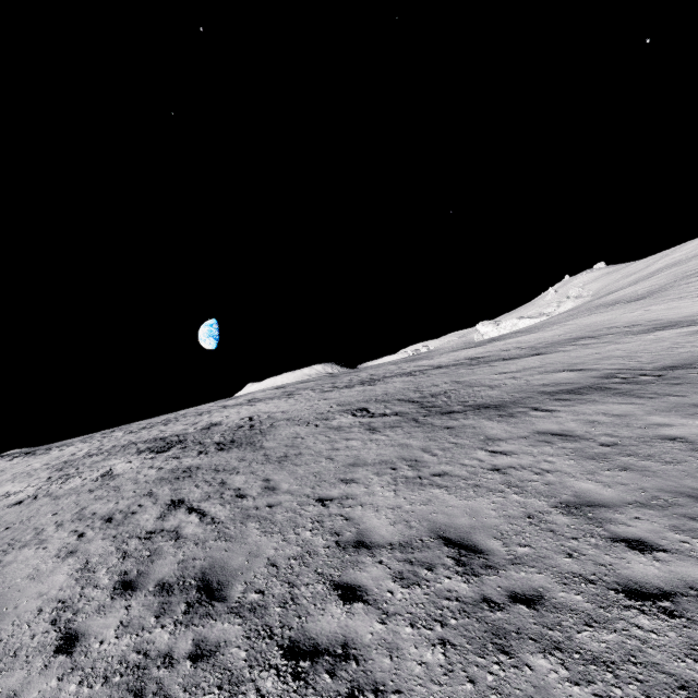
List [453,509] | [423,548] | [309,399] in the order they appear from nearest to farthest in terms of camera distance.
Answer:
[423,548]
[453,509]
[309,399]

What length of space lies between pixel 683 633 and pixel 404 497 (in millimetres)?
4632

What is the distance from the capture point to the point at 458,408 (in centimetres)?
1489

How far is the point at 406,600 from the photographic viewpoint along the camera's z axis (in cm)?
468

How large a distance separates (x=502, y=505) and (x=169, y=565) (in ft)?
21.1

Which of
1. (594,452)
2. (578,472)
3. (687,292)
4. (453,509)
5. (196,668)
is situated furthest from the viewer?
(687,292)

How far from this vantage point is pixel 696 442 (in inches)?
307

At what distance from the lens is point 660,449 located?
25.4 feet

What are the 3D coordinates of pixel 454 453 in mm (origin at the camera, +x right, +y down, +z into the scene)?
(2945, 2914, 9766)

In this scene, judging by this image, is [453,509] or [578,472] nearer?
[453,509]

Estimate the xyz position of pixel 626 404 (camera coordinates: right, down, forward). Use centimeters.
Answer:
(899, 178, 1130)

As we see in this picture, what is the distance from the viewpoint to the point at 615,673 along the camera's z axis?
3309 millimetres

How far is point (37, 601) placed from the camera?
6328 mm

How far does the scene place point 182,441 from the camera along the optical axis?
22.0 metres

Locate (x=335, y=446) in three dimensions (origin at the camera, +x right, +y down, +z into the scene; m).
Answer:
(-0.50, 3.55, 12.70)

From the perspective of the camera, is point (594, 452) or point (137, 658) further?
point (594, 452)

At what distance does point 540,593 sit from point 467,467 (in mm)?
4281

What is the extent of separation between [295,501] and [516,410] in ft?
28.8

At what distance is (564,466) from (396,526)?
415 cm

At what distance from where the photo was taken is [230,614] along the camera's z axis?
16.4 ft

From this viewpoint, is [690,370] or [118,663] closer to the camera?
[118,663]

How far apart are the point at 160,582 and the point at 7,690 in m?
2.00

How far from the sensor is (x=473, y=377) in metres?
21.9
